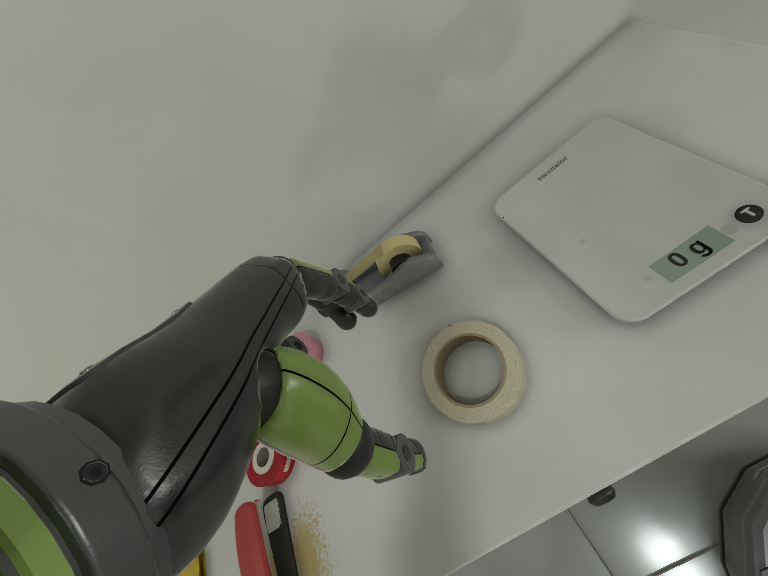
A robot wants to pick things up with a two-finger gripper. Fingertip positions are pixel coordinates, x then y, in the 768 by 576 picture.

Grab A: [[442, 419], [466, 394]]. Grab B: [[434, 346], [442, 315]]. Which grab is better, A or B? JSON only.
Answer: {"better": "A", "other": "finger_hits_object"}

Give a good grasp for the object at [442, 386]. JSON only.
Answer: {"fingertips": [[445, 424], [463, 391]]}

